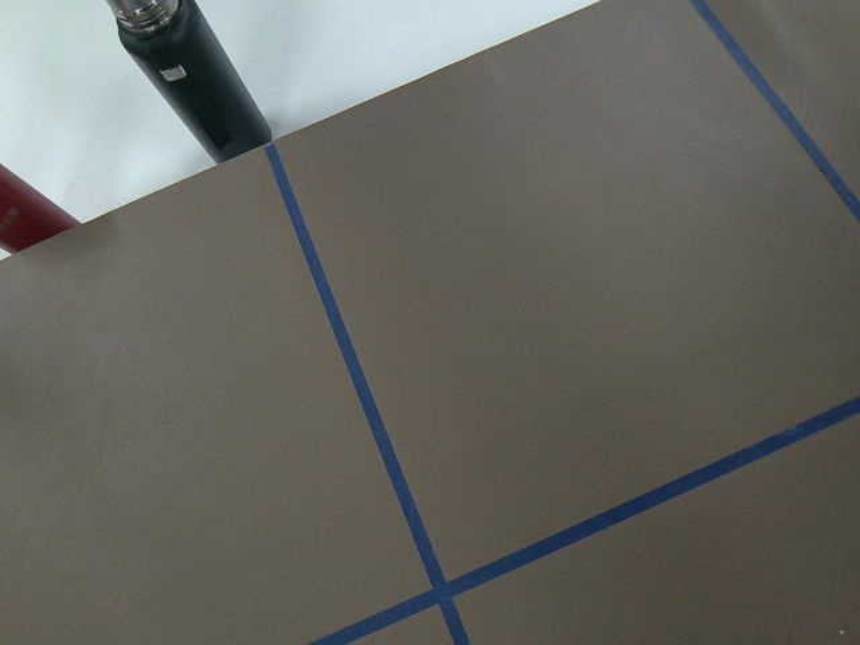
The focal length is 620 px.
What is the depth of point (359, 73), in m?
0.679
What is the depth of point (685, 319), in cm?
46.6
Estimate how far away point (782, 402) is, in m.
0.440
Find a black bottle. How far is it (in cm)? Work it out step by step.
Pixel: (165, 34)
Opposite edges: (159, 88), (221, 51)
Apparent span = sqrt((221 - 159)**2 + (88 - 51)**2) = 72 px
Real span ~ 6.3 cm
Depth = focal length * real span / apparent span = 620 * 6.3 / 72 = 54.2 cm
